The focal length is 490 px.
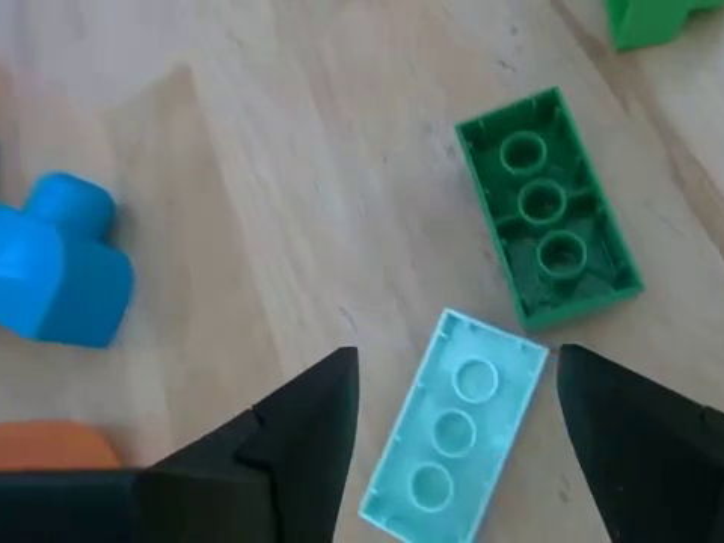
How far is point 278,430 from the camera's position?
2.71 inches

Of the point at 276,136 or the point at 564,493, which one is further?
the point at 276,136

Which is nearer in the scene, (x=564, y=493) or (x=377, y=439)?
(x=564, y=493)

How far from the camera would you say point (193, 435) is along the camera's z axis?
178mm

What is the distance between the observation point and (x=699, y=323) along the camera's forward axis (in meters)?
0.127

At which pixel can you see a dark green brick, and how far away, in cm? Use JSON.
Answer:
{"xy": [549, 204], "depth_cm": 13.6}

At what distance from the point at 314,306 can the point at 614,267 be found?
0.320 ft

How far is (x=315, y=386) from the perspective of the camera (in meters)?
0.084

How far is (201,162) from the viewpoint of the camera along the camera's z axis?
208mm

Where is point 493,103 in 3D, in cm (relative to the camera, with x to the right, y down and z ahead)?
(4.6, -5.9, 16.6)

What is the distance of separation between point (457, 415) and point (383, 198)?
0.259ft

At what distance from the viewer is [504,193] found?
14.1 centimetres

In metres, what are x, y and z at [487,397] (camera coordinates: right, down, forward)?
(0.035, 0.035, 0.132)

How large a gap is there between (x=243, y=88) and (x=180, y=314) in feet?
0.317

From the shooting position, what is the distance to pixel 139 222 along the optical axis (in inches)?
8.34

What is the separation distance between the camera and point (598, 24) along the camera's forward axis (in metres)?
0.159

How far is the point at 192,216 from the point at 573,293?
0.149 meters

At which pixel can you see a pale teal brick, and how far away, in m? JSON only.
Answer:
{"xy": [454, 435], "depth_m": 0.134}
